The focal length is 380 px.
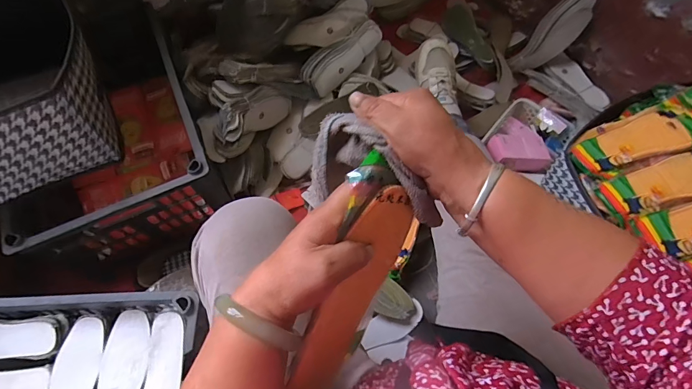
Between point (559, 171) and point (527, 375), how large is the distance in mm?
427

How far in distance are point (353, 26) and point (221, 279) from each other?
0.785m

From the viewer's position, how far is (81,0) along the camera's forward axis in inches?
31.76

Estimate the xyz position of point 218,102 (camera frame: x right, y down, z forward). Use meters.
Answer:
(-0.275, -0.200, 0.808)

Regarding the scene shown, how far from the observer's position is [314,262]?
0.261 meters

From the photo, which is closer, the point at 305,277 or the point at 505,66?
the point at 305,277

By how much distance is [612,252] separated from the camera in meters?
0.267

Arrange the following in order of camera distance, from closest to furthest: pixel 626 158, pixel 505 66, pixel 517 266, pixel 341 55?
pixel 517 266 → pixel 626 158 → pixel 341 55 → pixel 505 66

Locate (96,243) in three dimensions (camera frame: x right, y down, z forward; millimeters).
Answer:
(-480, 94, 727)

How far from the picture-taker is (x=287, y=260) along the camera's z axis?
0.871 ft

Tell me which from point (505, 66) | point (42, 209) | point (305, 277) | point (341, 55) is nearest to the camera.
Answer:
point (305, 277)

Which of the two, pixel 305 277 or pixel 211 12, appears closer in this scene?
pixel 305 277

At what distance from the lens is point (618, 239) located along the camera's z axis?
27.2cm

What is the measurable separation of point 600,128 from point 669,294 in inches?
17.81

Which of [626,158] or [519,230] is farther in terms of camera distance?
[626,158]

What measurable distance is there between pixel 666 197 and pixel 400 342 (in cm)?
49.3

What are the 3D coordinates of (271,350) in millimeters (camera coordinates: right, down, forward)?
(-55, 115, 280)

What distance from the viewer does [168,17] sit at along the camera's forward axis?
2.875 ft

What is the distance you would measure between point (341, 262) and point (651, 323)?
0.210m

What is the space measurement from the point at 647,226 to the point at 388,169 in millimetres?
434

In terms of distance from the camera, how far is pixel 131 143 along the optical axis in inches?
35.70

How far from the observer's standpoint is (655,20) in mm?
855

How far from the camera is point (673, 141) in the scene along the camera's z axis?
0.580 metres
